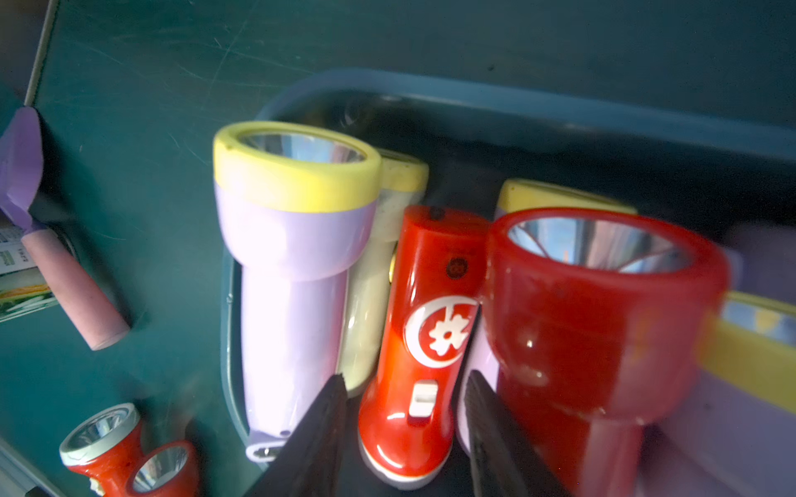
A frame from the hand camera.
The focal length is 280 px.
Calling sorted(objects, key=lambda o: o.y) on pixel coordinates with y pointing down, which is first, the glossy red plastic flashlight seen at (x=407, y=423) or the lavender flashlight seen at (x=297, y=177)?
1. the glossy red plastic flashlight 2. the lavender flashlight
2
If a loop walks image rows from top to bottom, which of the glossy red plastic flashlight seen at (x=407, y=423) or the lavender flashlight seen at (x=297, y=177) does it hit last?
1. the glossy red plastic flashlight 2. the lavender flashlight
1
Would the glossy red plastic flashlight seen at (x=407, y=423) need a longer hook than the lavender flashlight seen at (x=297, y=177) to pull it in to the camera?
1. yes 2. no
1
